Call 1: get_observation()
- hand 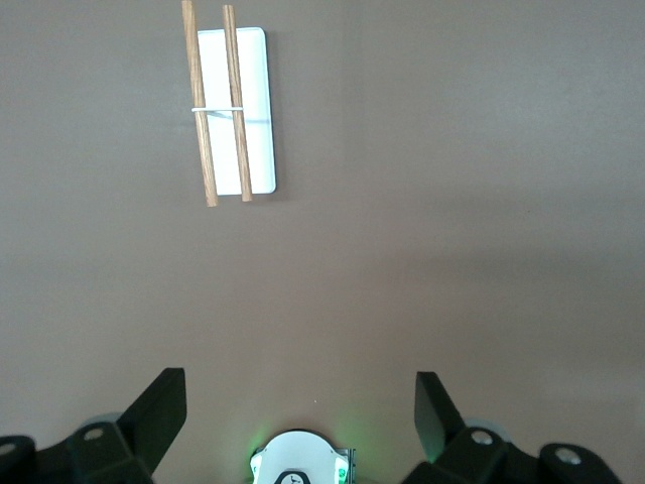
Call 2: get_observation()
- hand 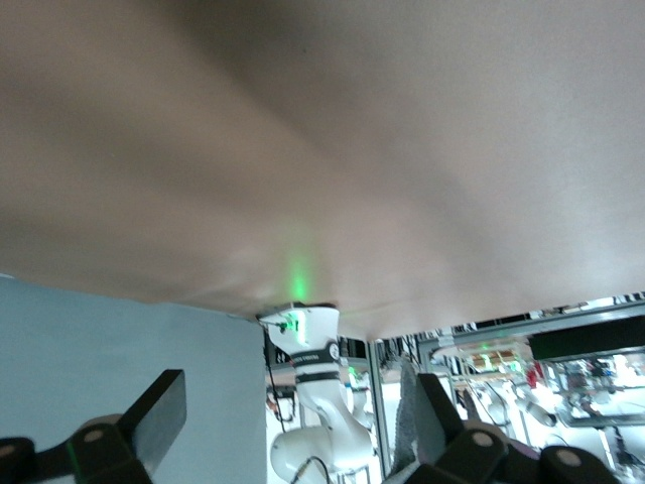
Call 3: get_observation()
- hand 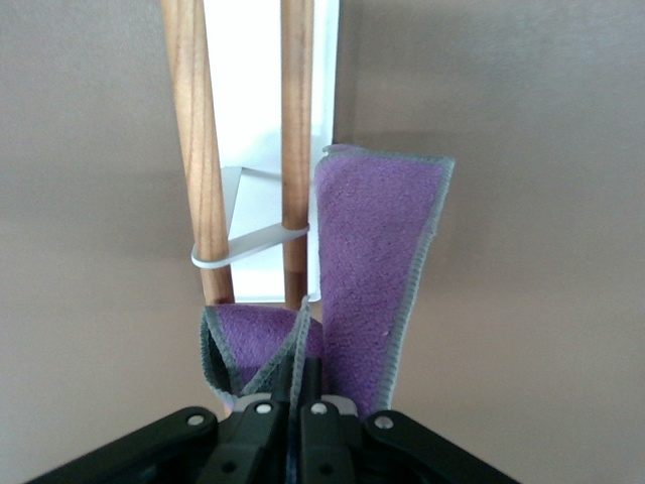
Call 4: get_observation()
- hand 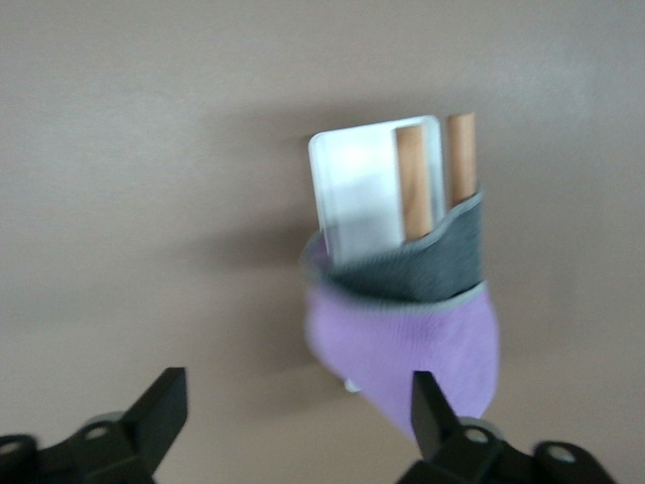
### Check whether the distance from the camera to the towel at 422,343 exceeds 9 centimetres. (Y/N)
Y

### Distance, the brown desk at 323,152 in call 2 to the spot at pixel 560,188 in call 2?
34.6 centimetres

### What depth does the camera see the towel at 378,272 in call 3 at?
17.1 centimetres

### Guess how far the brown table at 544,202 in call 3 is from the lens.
33.3 centimetres

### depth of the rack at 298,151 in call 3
19.0 centimetres

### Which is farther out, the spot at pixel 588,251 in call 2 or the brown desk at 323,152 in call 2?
The spot at pixel 588,251 in call 2

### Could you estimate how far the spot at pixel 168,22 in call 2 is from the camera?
26.3 centimetres

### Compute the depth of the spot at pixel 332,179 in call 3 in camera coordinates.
20.8 centimetres

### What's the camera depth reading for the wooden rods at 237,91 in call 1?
49.7 centimetres

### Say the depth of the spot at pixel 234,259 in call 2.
66.3 centimetres

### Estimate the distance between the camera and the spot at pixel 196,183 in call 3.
16.6 centimetres

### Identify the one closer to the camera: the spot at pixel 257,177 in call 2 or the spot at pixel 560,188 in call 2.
The spot at pixel 257,177 in call 2

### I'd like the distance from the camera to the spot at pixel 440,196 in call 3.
19.2 centimetres

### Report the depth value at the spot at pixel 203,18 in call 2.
26.2 centimetres

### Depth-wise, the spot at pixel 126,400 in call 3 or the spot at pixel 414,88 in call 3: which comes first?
The spot at pixel 414,88 in call 3

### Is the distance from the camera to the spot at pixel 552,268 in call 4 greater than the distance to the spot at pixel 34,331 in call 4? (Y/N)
Y

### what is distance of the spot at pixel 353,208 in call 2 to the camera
53.1 centimetres

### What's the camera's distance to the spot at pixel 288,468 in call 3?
11.4 centimetres

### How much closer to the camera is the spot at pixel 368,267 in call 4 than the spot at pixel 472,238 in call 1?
42.1 centimetres

